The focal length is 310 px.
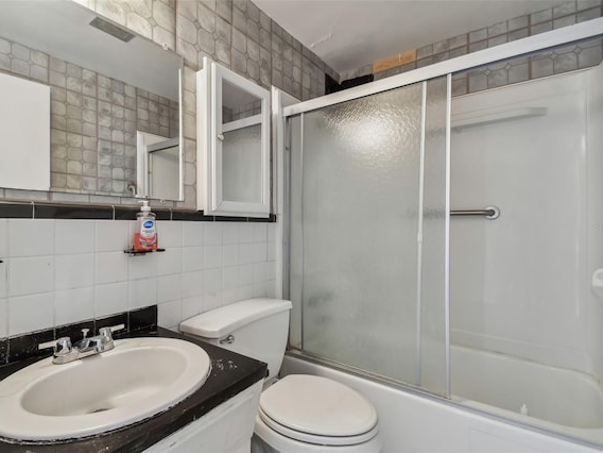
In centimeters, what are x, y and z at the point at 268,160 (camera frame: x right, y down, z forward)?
(-17, -32, 151)

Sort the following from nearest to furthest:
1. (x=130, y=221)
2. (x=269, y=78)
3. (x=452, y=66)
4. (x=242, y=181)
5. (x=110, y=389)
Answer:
(x=110, y=389)
(x=130, y=221)
(x=452, y=66)
(x=242, y=181)
(x=269, y=78)

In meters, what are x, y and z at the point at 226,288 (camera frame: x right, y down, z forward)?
(-0.34, 0.28, 1.37)

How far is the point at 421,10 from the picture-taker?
1653 mm

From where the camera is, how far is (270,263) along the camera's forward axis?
5.38ft

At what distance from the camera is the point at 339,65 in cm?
222

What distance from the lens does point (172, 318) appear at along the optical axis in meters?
1.13

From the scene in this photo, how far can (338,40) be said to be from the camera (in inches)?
75.1

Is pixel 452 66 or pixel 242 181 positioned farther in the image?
pixel 242 181

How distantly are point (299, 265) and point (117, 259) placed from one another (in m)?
0.91

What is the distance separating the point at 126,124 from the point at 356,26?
142 cm

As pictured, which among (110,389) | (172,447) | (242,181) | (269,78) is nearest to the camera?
(172,447)

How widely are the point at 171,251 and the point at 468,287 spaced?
163cm

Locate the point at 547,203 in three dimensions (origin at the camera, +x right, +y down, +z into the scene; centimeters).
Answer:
(127, -12, 164)

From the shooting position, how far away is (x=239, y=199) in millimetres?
1390

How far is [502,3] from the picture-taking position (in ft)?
5.32

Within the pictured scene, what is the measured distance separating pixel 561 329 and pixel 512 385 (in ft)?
1.24

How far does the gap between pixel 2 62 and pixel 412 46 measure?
6.73 feet

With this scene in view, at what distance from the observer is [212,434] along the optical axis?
26.3 inches

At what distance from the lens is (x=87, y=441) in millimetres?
497

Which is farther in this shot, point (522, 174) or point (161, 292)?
point (522, 174)

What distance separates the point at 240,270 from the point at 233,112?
0.72m

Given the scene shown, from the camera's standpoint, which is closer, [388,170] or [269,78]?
[388,170]
